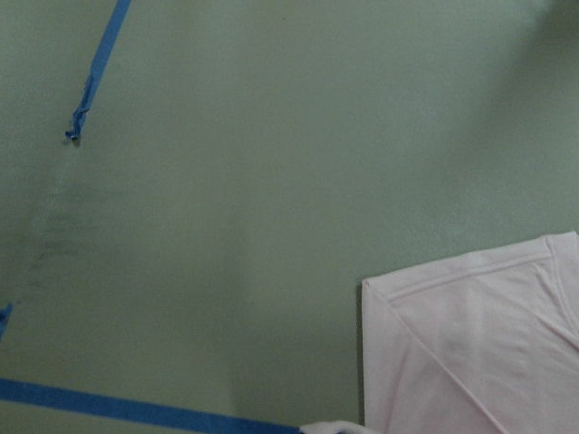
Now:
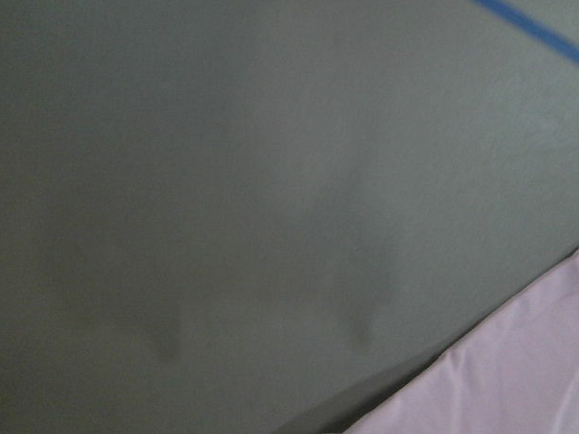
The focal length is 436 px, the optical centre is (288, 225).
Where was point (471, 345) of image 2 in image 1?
out of view
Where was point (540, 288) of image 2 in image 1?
out of view
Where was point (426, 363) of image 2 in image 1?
out of view
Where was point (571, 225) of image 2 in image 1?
out of view
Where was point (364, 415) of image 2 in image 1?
out of view
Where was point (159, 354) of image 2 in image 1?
out of view
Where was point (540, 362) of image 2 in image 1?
out of view
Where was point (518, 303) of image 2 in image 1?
out of view
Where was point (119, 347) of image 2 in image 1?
out of view
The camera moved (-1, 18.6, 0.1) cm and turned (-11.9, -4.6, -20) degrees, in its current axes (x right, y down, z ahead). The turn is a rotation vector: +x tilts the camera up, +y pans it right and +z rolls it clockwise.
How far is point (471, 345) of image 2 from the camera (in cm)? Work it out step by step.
In image 1: out of view, so can't triangulate
Estimated depth ≈ 24.1 cm
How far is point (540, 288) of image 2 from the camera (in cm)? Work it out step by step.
In image 1: out of view, so can't triangulate
Estimated depth ≈ 24.9 cm
